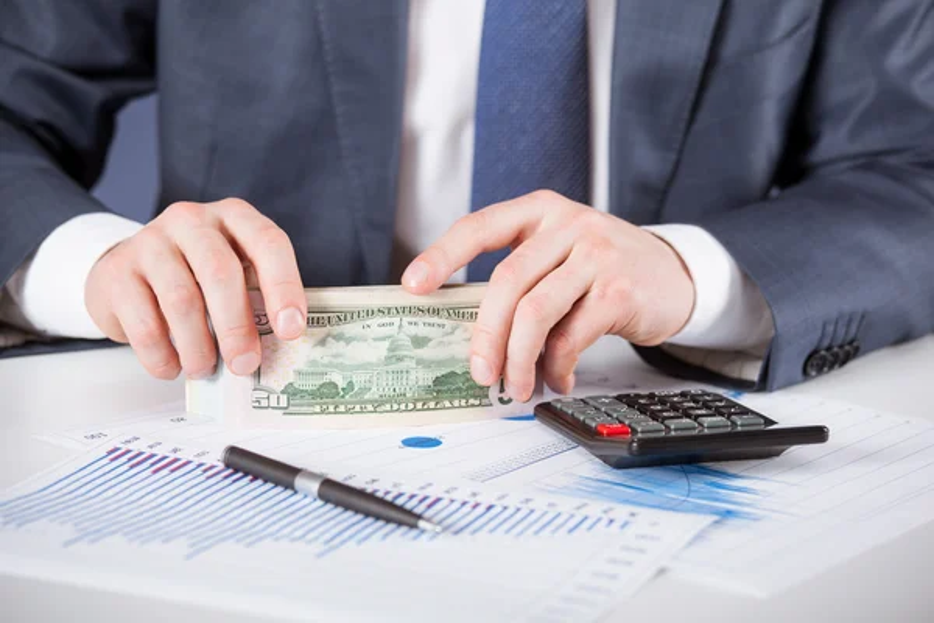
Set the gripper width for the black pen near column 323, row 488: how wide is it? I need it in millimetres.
9 mm
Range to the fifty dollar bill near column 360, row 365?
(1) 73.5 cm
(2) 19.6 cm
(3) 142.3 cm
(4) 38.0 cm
1
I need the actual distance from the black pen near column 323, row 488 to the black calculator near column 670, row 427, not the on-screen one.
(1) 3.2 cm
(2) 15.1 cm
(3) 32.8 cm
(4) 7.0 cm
2
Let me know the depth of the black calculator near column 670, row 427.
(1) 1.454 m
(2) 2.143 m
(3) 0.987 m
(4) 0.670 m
4
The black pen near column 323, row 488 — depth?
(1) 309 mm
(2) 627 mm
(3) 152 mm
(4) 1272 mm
2
